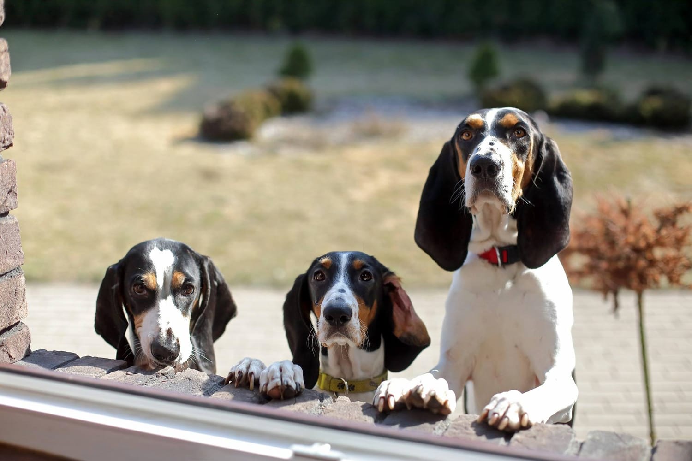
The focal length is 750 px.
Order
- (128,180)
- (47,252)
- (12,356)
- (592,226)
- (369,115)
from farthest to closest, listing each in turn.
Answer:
1. (369,115)
2. (128,180)
3. (47,252)
4. (592,226)
5. (12,356)

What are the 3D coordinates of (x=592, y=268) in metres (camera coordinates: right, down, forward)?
(1.50, 0.23, 4.54)

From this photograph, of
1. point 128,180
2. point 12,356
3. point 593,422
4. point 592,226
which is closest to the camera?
point 12,356

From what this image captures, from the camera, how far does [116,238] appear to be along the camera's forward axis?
1010 centimetres

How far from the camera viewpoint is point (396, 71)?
19.8m

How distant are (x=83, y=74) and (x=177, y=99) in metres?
3.09

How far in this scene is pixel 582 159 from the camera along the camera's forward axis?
40.6ft

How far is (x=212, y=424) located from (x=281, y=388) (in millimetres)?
324

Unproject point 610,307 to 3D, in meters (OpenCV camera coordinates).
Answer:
(2.80, 0.82, 7.89)

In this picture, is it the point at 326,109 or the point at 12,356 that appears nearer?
the point at 12,356

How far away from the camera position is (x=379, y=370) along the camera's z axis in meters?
3.00

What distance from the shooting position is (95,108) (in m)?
15.8

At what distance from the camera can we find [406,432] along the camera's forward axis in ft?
5.91

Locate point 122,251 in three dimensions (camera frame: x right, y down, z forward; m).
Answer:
(-2.93, 0.28, 9.75)

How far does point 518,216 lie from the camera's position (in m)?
2.76

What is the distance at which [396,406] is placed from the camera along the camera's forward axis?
2.13 meters

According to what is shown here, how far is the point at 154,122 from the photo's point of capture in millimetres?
15016

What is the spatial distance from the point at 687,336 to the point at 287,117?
10118 mm

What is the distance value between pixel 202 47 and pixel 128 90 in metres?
4.70

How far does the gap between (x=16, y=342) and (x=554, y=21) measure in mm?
20997

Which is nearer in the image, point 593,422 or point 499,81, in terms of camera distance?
point 593,422

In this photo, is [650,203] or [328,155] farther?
[328,155]

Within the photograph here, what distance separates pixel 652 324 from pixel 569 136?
6656mm
